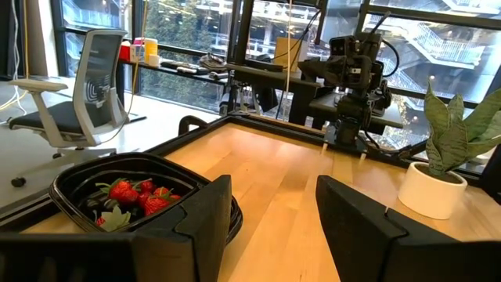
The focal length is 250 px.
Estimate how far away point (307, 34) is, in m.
1.169
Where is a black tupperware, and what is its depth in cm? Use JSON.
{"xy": [133, 165], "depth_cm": 38.9}
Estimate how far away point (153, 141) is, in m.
2.673
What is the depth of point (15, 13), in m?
3.236
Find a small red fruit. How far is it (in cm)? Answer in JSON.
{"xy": [146, 185], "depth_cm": 36.9}
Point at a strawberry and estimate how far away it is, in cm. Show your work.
Position in the image: (155, 204)
Opposite edges: (145, 208), (164, 198)
Size in the image = √((164 − 145)² + (208 − 198)²) = 21 px
Real size ≈ 2.7 cm
Distance = focal length × real size / size in the image = 250 × 2.7 / 21 = 32.1 cm
